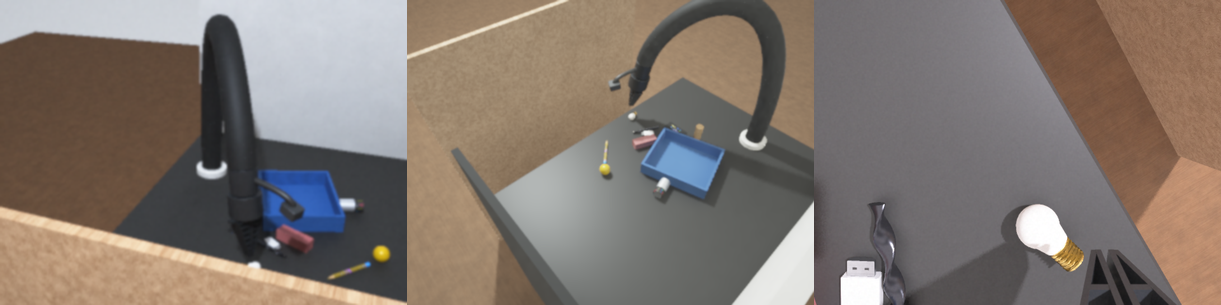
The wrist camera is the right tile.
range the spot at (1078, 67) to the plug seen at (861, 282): 0.883 metres
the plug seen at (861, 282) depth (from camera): 0.181 metres
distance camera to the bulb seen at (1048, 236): 0.167 metres
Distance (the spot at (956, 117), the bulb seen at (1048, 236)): 0.076 metres
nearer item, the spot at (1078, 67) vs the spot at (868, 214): The spot at (868, 214)
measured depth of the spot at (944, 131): 0.177 metres
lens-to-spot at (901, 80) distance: 0.171 metres
